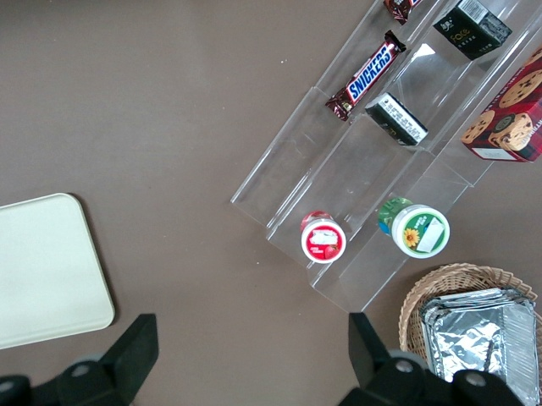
Query: If the red canister at (323, 238) were exchanged with the green gum at (415, 228), would the red canister at (323, 238) have to travel rightward in the camera's view?
Result: Yes.
Query: To keep clear of the green gum at (415, 228), which way should the gripper head, left or right, from the camera's view?
Result: Left.
